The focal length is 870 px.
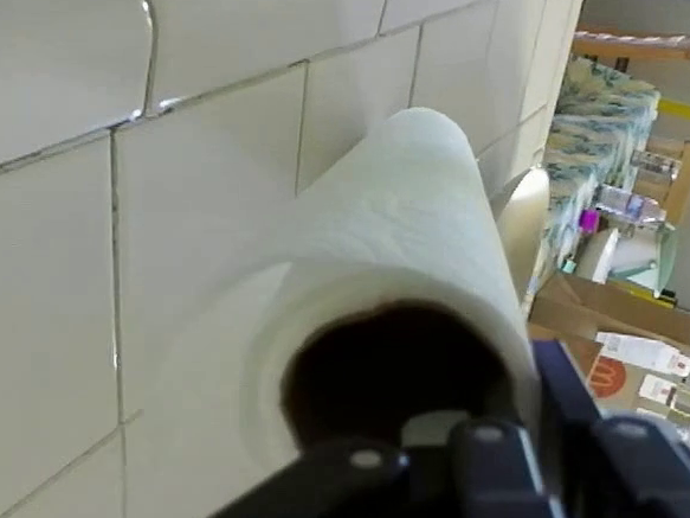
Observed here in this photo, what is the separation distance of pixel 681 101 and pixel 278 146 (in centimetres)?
373.3

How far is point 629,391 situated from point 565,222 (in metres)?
0.382

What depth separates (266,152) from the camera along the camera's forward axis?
33.1 centimetres

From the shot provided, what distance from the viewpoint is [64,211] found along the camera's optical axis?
24.3 cm

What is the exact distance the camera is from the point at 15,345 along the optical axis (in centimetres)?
24.2

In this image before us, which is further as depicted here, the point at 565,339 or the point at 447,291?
the point at 565,339

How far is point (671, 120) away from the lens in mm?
3721

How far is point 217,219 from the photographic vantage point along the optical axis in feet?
1.033

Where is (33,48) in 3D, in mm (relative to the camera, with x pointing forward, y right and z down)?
(216, -76, -51)

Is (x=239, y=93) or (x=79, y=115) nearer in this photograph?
(x=79, y=115)

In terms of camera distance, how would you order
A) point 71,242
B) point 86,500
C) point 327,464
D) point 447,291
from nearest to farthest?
point 327,464 < point 447,291 < point 71,242 < point 86,500

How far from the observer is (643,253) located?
217.1 centimetres

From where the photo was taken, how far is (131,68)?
0.249 meters

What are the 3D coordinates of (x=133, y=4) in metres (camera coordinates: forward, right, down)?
(0.243, -0.058, -0.070)

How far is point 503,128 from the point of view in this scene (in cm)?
61.1

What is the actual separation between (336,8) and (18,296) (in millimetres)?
175

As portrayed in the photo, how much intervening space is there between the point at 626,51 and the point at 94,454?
2.099m
